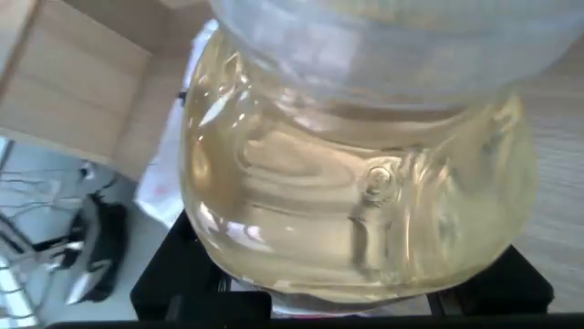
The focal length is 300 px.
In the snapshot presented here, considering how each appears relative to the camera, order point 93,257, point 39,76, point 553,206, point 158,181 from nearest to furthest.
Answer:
point 553,206, point 158,181, point 39,76, point 93,257

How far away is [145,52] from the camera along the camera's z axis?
0.796 metres

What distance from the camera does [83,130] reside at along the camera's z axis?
0.745m

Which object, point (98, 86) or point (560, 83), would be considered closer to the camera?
point (560, 83)

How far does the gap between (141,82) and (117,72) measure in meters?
0.065

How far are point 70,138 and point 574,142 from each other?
0.923 m

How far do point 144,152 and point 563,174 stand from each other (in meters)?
0.764

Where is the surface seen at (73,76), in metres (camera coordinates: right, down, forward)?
(-0.515, -0.210, 0.706)

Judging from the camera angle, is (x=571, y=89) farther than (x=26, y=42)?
No

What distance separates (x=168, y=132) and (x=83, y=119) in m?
0.348

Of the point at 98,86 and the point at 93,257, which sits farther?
the point at 93,257

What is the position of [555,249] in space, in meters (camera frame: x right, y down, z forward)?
(0.236, 0.076, 0.262)

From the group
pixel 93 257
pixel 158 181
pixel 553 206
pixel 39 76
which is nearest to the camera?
pixel 553 206

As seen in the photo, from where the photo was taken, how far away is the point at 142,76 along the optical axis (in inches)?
32.18

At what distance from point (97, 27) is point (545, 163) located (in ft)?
2.942

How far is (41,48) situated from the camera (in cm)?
65.4

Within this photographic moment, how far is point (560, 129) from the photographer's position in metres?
0.282

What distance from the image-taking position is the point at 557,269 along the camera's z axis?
257 millimetres

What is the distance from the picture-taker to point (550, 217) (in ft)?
0.884

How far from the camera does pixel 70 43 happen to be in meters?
0.688

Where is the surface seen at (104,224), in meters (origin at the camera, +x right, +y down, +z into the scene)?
(-1.076, 0.350, 1.727)

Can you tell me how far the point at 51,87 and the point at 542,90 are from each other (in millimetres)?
896

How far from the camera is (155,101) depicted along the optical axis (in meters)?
0.768
